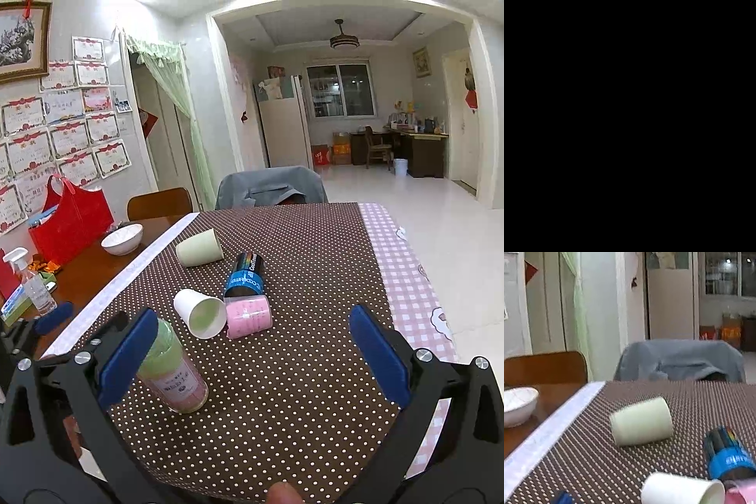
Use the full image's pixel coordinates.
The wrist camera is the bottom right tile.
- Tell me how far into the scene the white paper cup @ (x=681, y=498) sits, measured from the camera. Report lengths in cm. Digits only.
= 27
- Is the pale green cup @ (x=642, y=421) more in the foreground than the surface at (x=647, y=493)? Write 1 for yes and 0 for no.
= 0
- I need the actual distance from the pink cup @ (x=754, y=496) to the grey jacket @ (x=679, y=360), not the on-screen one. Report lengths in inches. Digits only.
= 32
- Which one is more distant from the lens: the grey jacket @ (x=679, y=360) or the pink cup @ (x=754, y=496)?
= grey jacket
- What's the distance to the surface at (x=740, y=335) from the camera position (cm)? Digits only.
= 452
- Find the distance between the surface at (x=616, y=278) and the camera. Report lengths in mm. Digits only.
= 2335
